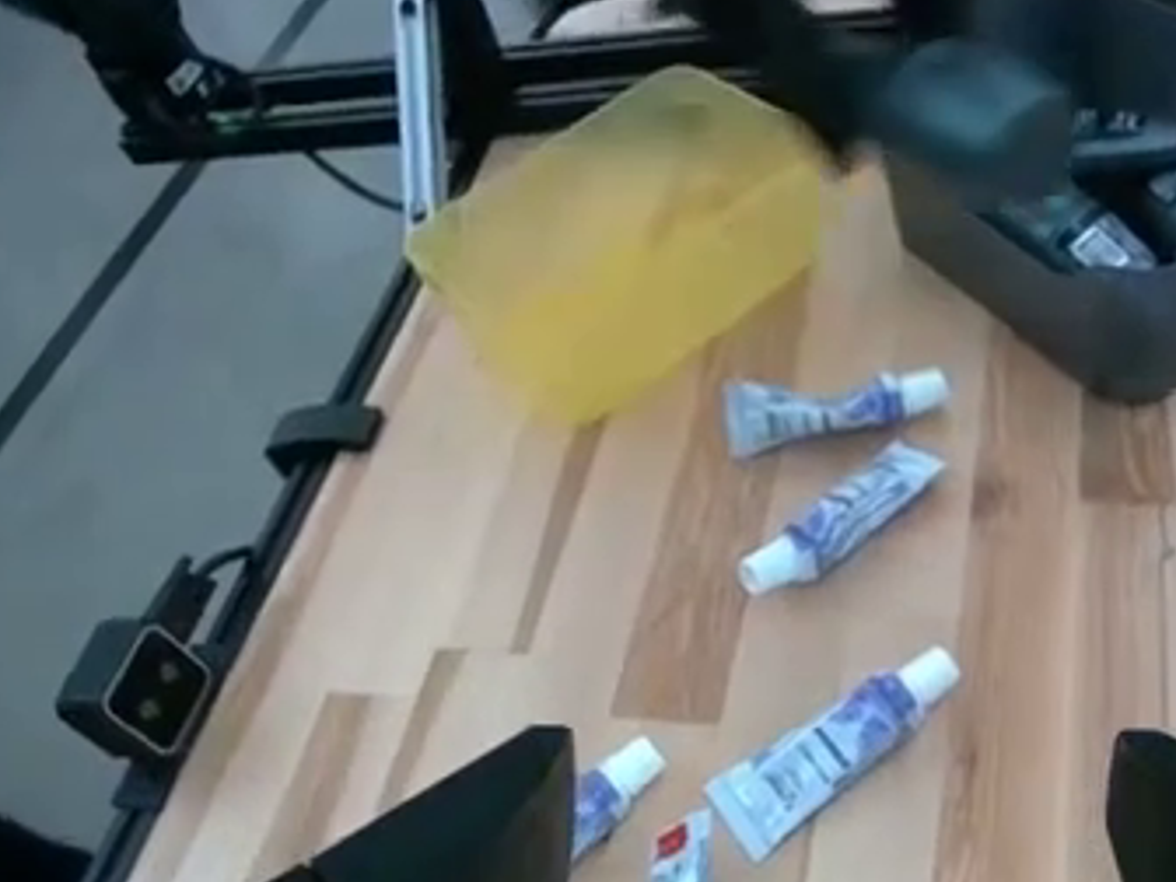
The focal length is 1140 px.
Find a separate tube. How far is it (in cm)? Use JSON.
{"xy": [771, 789], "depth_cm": 41.7}
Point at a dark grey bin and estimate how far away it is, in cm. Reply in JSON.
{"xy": [1135, 330], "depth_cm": 46.1}
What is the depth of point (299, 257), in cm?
228.8
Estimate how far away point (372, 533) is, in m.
0.54
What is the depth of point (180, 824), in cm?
46.8
